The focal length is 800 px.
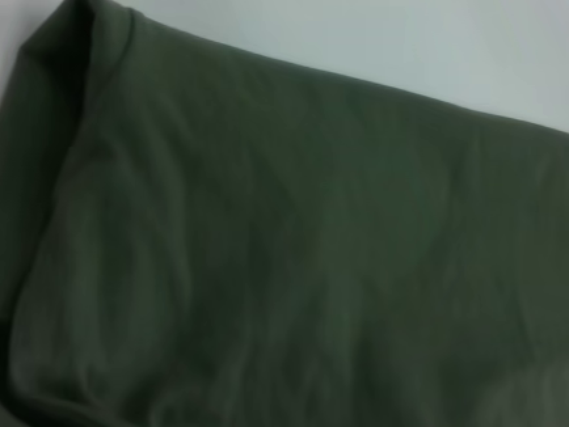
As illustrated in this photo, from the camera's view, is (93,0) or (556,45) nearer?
(93,0)

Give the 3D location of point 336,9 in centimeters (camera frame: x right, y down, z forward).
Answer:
(2.4, -9.4, 37.1)

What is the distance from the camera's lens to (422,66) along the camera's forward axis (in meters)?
0.399

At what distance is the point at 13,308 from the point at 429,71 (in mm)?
247

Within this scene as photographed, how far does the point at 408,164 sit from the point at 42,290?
0.625ft

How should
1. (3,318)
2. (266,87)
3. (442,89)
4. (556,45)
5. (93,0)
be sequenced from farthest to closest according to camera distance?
1. (556,45)
2. (442,89)
3. (266,87)
4. (93,0)
5. (3,318)

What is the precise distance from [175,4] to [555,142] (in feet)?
0.772

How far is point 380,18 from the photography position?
1.276 ft

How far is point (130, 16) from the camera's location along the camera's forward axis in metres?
0.284

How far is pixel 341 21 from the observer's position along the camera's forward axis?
0.370 metres

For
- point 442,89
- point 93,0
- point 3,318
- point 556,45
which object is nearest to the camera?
point 3,318

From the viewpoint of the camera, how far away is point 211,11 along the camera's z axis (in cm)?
32.3

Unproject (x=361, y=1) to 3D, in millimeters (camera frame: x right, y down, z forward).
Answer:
(36, -100, 383)

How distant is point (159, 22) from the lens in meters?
0.305

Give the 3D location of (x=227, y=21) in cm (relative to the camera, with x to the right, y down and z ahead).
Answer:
(-2.3, -7.9, 32.7)

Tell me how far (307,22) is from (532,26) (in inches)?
6.92

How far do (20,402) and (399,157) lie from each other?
0.677 ft

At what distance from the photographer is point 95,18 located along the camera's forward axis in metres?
0.270

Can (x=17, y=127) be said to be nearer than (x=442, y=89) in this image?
Yes

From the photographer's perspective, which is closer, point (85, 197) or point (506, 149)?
point (85, 197)

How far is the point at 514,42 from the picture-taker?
455mm

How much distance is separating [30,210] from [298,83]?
13.8 cm

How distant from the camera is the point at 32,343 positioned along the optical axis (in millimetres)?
230
